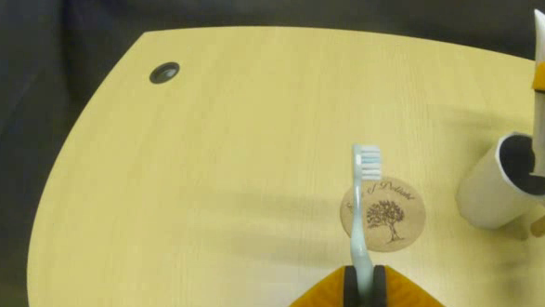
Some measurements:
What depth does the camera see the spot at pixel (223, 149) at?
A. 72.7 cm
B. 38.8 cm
B
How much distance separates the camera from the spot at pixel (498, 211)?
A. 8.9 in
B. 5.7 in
A
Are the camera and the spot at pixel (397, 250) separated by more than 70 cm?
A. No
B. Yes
A
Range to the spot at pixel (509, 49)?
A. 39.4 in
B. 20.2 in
B
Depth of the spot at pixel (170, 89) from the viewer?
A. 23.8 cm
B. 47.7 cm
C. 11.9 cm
B
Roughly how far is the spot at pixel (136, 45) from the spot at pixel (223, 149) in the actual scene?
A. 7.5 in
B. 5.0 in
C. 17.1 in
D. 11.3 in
C
